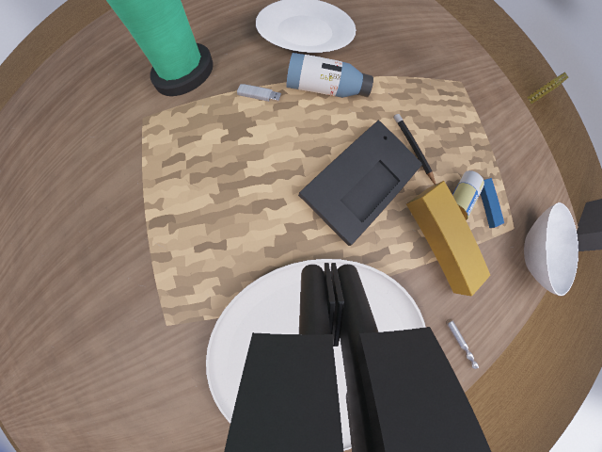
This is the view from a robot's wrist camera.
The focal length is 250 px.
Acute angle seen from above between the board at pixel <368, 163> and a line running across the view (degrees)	45
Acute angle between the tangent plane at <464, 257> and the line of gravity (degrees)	90
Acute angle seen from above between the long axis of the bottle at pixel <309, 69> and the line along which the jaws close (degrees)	8
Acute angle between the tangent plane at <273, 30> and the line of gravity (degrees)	61
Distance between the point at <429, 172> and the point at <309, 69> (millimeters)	190
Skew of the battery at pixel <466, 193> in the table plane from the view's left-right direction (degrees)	49
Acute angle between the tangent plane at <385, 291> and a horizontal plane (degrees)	21
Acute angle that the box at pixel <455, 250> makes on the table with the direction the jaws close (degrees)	57
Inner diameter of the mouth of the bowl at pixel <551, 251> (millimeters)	143
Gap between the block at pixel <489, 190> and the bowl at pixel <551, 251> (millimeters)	61
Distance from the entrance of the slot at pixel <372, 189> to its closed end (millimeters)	5
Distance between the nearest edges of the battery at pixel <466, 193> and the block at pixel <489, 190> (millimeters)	14
